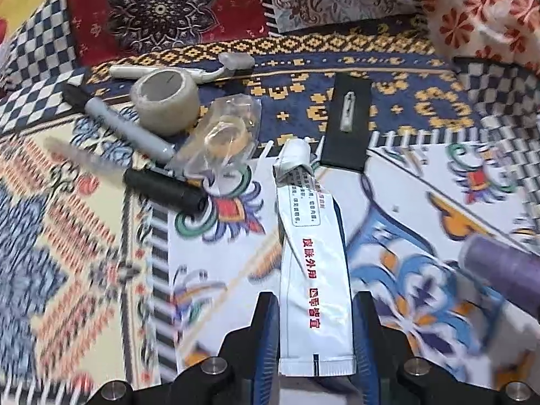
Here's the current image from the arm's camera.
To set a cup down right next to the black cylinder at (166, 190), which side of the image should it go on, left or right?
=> left
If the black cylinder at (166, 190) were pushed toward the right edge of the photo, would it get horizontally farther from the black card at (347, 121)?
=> no
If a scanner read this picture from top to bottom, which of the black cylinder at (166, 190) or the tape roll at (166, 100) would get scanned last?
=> the black cylinder
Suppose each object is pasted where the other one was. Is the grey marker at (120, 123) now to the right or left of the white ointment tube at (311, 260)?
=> right
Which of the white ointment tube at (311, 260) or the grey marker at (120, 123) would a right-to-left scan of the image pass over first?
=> the white ointment tube
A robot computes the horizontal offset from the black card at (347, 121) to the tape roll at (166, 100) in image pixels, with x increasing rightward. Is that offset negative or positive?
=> negative
